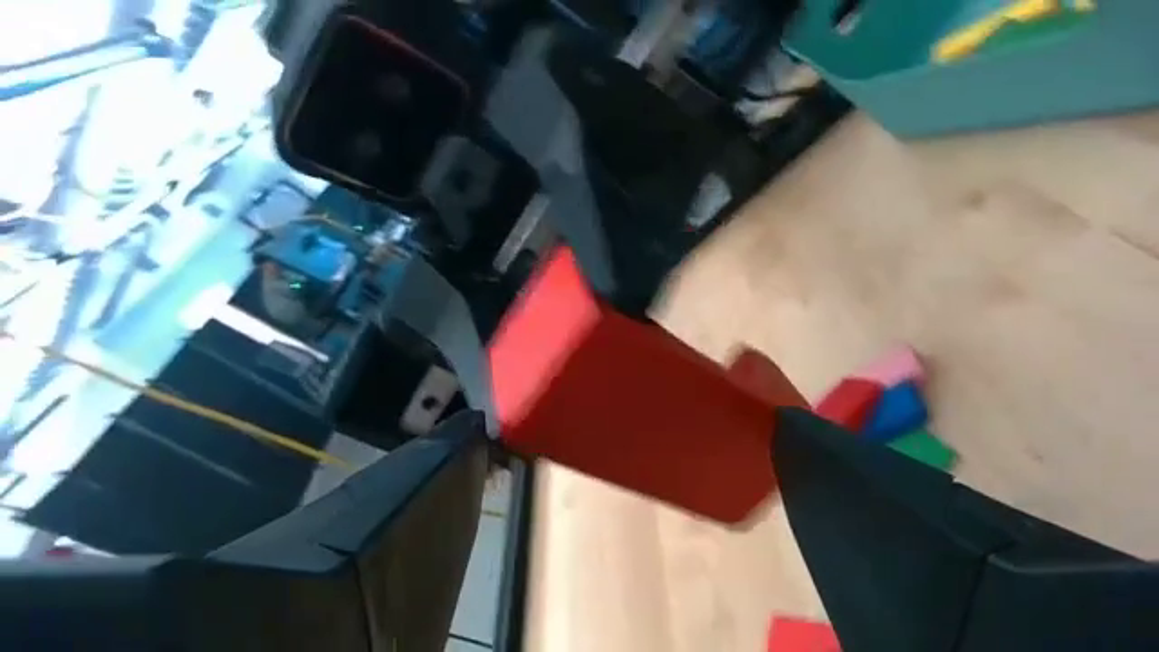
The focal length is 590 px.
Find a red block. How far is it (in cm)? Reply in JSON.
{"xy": [622, 406], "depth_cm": 10.3}
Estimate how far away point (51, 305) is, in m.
3.487
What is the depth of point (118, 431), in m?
3.668
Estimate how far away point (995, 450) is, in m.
0.286
